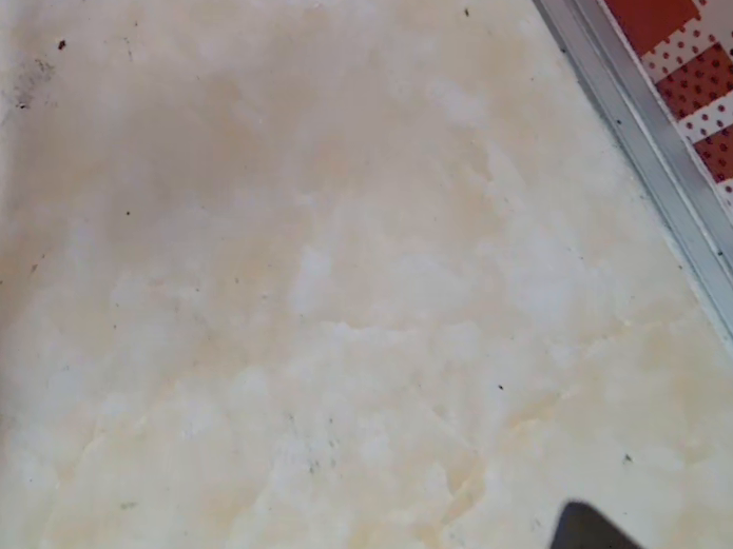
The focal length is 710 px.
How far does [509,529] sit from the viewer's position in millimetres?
261

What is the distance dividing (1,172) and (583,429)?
216 mm

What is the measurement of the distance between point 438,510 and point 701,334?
0.366 ft

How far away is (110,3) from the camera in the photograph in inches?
9.87

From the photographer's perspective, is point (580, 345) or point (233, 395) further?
point (580, 345)

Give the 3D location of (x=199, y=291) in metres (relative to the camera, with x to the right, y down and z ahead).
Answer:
(-0.058, 0.006, 0.244)

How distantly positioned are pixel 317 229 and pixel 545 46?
0.12m

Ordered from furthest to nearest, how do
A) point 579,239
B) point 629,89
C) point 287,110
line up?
point 629,89 > point 579,239 > point 287,110

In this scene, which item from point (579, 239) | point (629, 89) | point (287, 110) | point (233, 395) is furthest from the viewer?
point (629, 89)

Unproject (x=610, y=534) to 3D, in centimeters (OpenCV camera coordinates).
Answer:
(2.6, 2.7, 9.5)

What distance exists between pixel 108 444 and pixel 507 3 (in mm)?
218

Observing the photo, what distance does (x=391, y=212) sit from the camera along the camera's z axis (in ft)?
0.88

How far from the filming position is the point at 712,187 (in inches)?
13.93

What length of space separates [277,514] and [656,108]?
0.24 m

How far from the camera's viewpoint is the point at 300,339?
0.825ft

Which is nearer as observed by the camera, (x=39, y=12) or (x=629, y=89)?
(x=39, y=12)

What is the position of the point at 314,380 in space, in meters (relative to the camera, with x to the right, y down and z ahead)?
(-0.019, 0.033, 0.251)

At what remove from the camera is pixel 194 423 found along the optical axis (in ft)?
0.78

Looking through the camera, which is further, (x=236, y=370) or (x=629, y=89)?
(x=629, y=89)

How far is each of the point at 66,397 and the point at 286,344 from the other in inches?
2.98

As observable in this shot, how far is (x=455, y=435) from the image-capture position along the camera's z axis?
26.1cm

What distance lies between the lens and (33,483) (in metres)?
0.22

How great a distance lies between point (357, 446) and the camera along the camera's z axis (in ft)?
0.83
